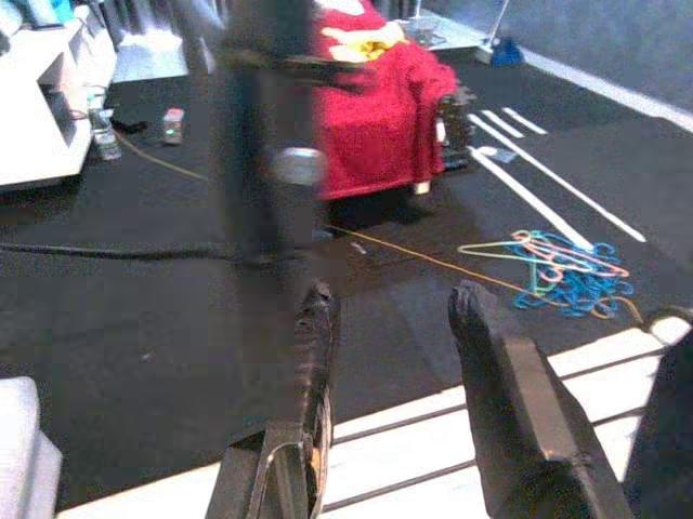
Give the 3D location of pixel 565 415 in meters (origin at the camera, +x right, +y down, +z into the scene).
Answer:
(0.032, 0.023, 0.064)

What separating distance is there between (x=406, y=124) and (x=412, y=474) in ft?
2.685

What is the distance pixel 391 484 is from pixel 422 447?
0.315 ft

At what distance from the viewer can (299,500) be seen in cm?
6.1

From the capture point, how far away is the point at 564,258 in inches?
48.96

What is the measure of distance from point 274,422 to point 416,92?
117.3 centimetres

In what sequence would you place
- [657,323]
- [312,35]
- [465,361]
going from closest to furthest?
[465,361] → [312,35] → [657,323]

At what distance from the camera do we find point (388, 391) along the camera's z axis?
929mm

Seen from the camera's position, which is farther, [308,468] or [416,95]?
[416,95]

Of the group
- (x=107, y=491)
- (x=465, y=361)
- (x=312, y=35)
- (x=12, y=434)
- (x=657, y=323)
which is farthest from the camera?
(x=657, y=323)

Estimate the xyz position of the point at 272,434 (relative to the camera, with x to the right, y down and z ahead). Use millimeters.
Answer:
(-11, 25, 62)

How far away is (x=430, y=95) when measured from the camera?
111.1cm

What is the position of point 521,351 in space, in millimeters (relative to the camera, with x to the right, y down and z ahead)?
(29, 16, 73)

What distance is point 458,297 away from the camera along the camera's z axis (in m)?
0.096

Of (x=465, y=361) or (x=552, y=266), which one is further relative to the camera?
(x=552, y=266)

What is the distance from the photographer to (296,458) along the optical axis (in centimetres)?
6.1

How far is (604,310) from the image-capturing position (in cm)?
110.3

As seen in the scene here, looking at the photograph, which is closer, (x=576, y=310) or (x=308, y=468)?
(x=308, y=468)

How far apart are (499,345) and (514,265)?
48.58 inches

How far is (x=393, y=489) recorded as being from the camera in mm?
775

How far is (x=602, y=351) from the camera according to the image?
3.305 ft

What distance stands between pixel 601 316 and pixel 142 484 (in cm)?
108.3

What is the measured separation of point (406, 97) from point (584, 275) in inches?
26.83
